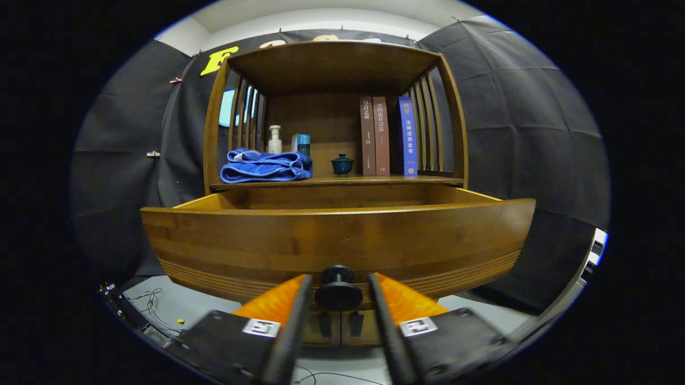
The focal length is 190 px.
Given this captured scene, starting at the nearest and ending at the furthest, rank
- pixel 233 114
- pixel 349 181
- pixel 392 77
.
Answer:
pixel 349 181, pixel 233 114, pixel 392 77

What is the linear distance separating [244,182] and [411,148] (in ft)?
1.425

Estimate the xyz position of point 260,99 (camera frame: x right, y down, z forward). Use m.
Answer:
(-0.326, -0.431, 0.613)

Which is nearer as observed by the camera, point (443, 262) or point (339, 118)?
point (443, 262)

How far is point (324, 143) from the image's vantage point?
0.668m

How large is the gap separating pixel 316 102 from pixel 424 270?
70.9 cm

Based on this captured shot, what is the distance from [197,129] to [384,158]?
1157 millimetres

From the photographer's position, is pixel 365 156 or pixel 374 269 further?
pixel 365 156

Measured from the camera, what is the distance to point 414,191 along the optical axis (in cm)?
43.3

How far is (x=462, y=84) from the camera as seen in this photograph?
74.4cm

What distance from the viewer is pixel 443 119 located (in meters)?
0.886

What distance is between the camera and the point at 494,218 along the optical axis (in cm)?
15.5

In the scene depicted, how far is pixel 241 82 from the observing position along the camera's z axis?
0.390 metres

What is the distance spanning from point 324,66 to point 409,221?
539 millimetres

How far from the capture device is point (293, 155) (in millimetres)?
371

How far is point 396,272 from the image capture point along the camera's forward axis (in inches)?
6.29

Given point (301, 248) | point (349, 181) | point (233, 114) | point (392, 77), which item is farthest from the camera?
point (392, 77)

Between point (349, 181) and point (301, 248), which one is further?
point (349, 181)

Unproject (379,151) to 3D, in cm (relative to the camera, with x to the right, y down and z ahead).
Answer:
(10.4, -13.5, 51.4)

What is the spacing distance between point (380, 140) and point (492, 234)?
420 mm

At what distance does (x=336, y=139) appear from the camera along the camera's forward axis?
2.190 ft

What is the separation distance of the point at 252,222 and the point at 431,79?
590 millimetres

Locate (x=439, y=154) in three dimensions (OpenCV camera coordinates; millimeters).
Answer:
(251, -117, 433)
